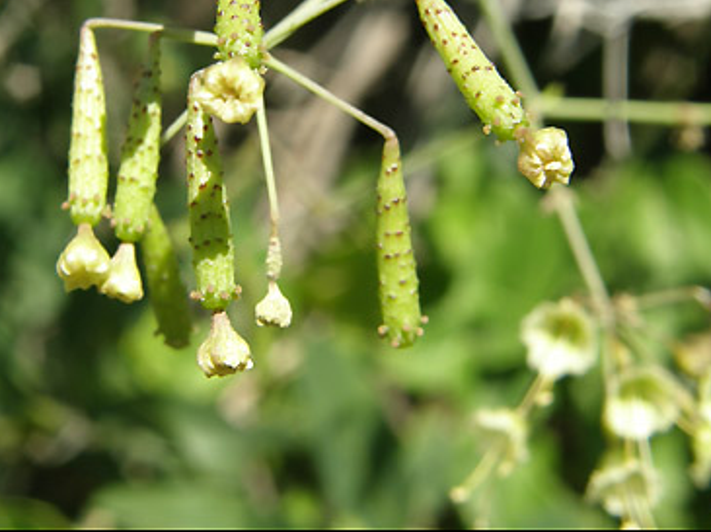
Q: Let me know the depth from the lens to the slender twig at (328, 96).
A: 6.6 centimetres.
